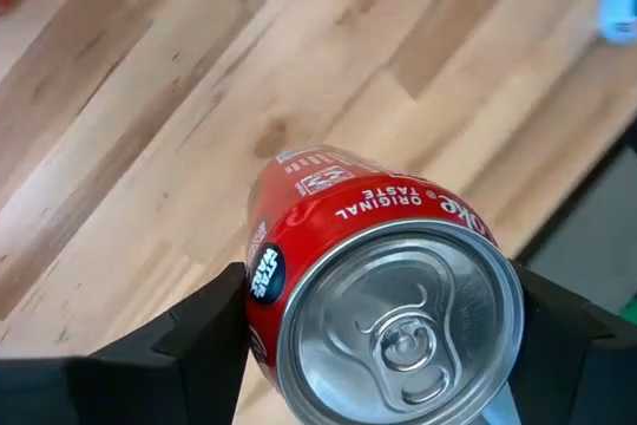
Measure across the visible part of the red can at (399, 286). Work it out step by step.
Real size: about 5.8 cm
Opposite edges: (247, 286), (520, 286)
Size in pixels = 520 - 247 = 273 px
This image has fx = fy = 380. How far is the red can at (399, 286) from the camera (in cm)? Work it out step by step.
Depth = focal length * real size / size in pixels = 380 * 5.8 / 273 = 8.1 cm
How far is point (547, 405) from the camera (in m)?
0.067
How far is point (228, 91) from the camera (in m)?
0.274
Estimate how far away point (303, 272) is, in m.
0.072
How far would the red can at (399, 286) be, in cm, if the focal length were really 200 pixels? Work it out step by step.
Depth = focal length * real size / size in pixels = 200 * 5.8 / 273 = 4.2 cm
